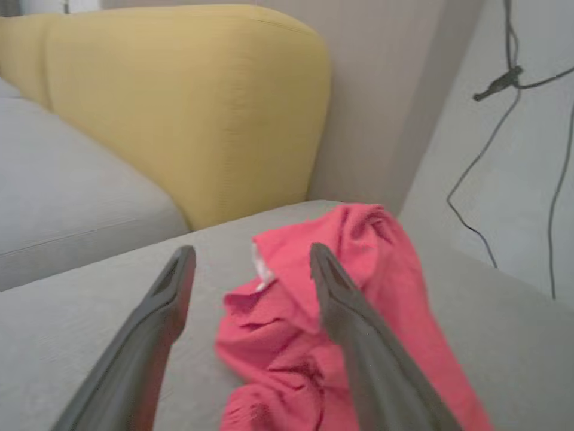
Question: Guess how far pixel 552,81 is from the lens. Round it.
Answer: 25 in from the camera.

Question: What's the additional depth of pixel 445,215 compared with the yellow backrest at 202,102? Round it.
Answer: Roughly 13 in.

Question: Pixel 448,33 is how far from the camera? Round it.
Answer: 23 in from the camera.

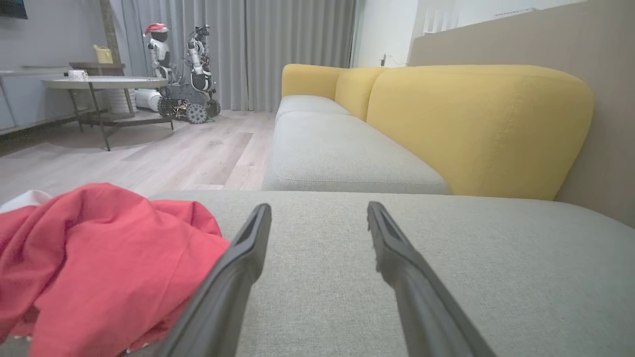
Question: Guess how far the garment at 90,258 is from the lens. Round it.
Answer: 7 in from the camera.

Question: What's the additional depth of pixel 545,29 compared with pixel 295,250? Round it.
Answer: Roughly 18 in.

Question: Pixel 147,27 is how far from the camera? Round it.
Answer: 109 in from the camera.

